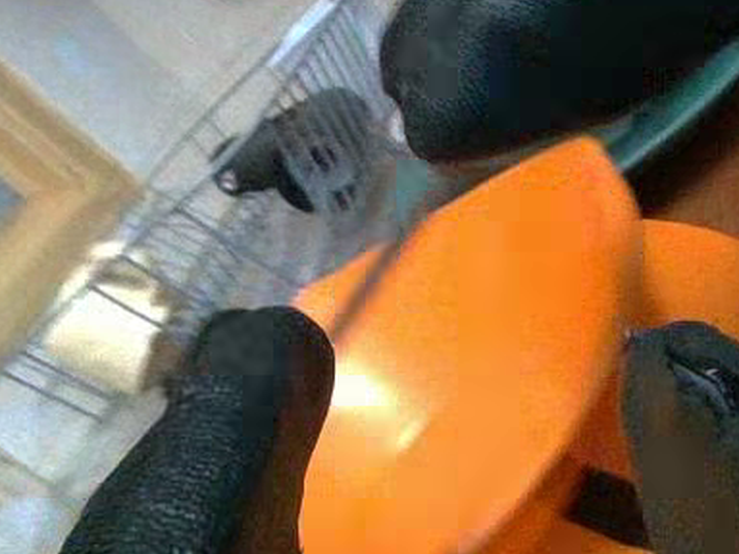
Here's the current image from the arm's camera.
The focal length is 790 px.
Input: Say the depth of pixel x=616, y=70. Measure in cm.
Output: 11.1 centimeters
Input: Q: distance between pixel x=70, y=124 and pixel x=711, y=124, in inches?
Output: 24.0 inches
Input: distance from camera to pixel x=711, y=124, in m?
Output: 0.321 meters
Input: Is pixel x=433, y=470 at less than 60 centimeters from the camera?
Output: yep
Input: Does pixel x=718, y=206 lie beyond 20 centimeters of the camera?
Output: yep
